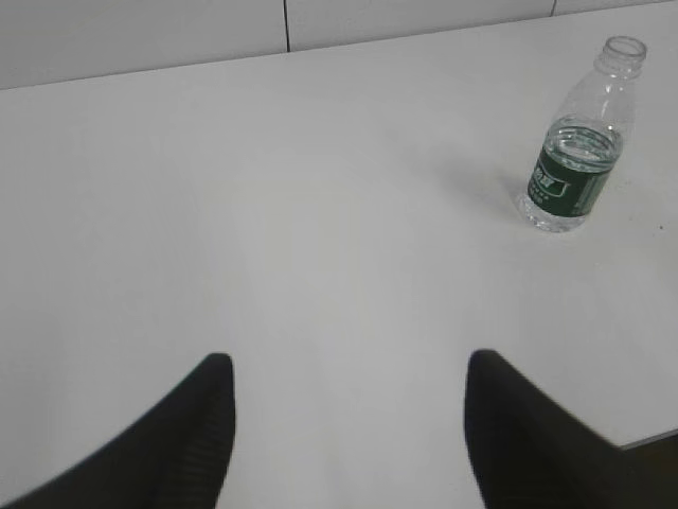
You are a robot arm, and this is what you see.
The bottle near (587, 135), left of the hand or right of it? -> right
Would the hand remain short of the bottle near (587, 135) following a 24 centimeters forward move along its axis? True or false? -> True
